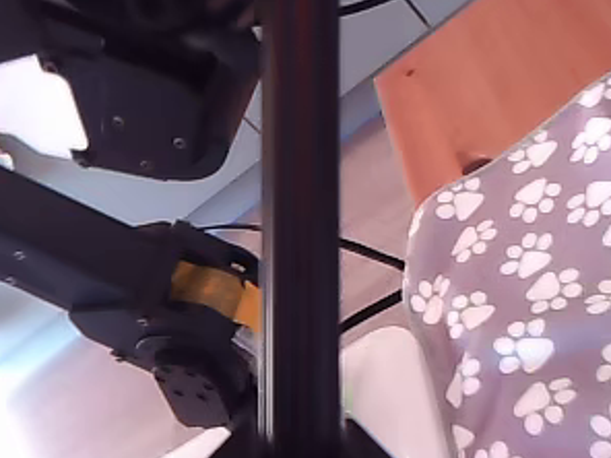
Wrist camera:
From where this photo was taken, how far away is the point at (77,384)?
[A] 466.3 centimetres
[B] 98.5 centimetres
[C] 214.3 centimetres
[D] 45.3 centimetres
[C]
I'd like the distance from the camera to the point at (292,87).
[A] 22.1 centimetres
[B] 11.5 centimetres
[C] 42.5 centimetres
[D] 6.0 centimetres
[B]
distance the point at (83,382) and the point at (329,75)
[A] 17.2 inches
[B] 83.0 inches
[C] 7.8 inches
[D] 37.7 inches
[B]
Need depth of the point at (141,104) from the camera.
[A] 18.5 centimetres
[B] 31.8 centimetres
[B]
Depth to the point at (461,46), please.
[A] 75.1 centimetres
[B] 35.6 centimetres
[A]
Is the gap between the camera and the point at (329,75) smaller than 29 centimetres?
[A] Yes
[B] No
[A]
